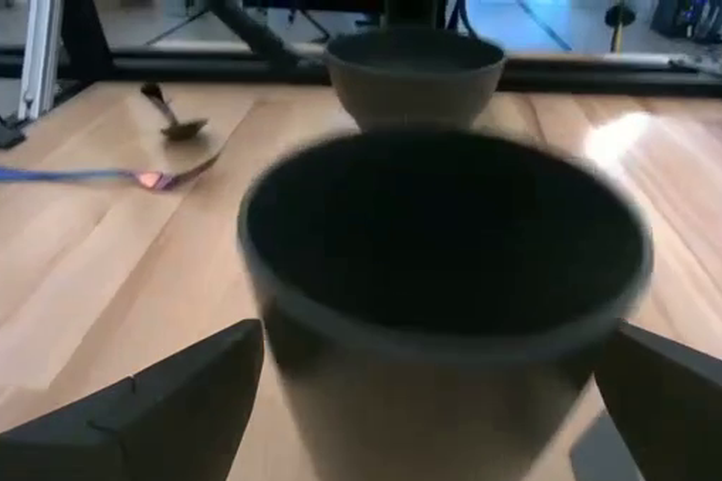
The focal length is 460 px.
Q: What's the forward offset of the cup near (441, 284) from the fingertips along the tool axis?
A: Looks like 3 cm.
